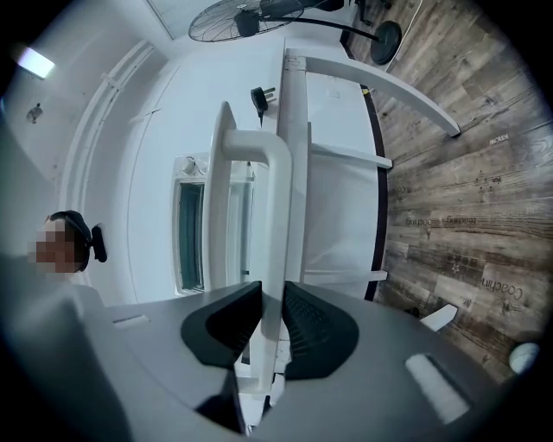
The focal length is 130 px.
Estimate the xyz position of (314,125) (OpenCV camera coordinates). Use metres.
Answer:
(0.264, -0.632, 0.764)

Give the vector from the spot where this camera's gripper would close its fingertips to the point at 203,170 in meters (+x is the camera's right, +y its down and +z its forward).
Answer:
(-0.177, -0.174, 0.189)

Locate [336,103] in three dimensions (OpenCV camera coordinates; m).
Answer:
(0.465, -0.888, 0.759)

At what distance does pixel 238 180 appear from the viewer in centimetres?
28.9

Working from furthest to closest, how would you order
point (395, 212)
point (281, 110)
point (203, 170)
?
point (395, 212), point (203, 170), point (281, 110)

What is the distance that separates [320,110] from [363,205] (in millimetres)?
734

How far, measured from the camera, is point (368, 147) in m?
0.75

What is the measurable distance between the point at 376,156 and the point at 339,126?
0.33 meters

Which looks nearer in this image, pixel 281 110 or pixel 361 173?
pixel 281 110

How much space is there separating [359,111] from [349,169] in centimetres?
55.0

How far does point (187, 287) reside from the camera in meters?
0.33

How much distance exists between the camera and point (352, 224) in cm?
75.5

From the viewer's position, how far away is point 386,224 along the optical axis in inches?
29.49

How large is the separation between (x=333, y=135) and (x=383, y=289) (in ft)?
3.65

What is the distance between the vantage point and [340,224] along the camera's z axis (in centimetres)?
75.9

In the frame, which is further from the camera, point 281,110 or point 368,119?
point 368,119

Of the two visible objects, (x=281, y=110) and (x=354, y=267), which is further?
(x=354, y=267)

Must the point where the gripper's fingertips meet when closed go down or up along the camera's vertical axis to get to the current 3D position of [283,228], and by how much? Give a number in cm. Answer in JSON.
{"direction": "up", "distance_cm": 4.5}

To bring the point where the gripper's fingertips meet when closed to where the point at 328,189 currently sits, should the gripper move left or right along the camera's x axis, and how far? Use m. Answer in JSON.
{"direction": "right", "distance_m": 0.332}

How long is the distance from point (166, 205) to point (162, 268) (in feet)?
1.71

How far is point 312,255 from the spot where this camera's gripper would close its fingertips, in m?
0.72

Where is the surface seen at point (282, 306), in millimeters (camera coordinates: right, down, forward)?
(6, 73, 97)

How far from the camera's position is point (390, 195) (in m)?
0.72

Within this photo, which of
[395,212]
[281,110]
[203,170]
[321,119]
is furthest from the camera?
[321,119]

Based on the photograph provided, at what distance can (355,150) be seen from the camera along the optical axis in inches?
28.83

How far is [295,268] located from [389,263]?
2.951 ft

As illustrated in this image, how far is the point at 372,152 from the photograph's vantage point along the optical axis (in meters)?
0.75
